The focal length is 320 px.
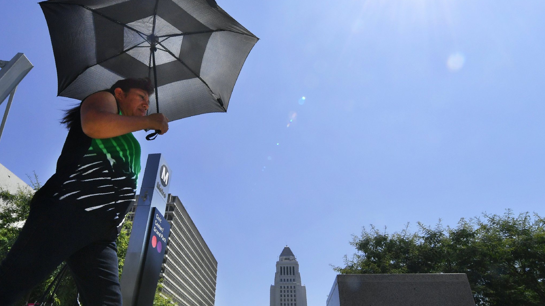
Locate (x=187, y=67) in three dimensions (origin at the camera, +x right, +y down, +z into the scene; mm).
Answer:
(-706, -720, 2690)

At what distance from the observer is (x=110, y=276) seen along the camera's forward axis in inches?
61.4

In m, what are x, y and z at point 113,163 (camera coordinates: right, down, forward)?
(-0.82, 0.06, 1.67)

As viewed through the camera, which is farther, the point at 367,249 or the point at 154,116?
the point at 367,249

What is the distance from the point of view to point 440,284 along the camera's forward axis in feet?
11.6

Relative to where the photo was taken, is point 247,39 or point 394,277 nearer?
point 247,39

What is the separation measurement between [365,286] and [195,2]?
10.8 ft

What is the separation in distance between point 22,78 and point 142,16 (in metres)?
1.03

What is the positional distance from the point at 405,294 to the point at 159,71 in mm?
3433

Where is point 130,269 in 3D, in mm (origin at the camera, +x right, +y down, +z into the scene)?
(-1416, 1176, 3181)

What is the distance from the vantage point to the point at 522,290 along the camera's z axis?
2205 centimetres

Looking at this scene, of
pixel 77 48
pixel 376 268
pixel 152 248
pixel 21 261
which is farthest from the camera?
pixel 376 268

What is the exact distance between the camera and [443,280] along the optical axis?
3.55m

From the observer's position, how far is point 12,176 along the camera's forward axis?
39704 mm

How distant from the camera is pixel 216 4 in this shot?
2.07 metres

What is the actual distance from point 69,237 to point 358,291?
3.03 metres

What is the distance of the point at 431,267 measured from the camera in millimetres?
25763

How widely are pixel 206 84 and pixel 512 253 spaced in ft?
98.1

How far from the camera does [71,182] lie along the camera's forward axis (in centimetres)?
150

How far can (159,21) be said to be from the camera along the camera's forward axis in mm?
2479

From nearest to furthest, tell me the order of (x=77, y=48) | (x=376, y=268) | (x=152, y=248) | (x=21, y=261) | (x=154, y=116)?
(x=21, y=261) → (x=154, y=116) → (x=77, y=48) → (x=152, y=248) → (x=376, y=268)

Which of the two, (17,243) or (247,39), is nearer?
(17,243)

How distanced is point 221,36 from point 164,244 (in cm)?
260
